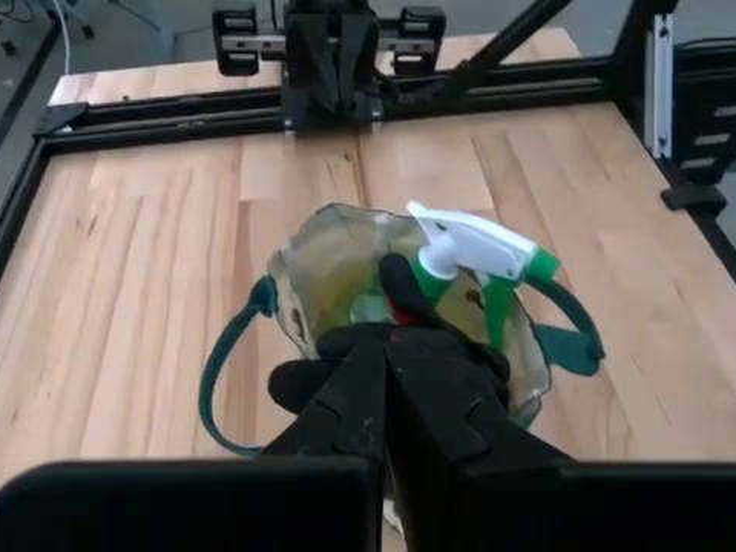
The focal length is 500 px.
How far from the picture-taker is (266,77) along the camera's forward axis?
68.8 centimetres

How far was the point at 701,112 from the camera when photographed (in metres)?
0.66

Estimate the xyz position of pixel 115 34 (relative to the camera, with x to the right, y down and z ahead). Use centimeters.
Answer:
(-129.8, -124.2, 246.7)

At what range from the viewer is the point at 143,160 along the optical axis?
0.60 metres

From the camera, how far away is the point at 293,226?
0.53 m

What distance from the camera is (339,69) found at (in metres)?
0.37

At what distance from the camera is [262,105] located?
646 millimetres

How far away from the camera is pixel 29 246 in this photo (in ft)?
1.71

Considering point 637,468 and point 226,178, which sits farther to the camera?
point 226,178

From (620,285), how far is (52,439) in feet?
1.72

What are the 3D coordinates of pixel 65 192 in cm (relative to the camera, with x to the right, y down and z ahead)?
(-36.2, -10.0, 56.9)

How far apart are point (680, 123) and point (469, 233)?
0.56 meters

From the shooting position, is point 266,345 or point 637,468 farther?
point 266,345

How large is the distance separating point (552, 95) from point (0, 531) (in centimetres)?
70.2

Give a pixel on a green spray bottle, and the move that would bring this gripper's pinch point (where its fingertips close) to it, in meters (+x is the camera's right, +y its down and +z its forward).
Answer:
[473,253], offset (0.054, -0.032, 0.171)

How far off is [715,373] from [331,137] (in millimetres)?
462

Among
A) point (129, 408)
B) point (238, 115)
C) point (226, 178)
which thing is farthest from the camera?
point (238, 115)

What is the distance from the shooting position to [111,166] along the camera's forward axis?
595 millimetres
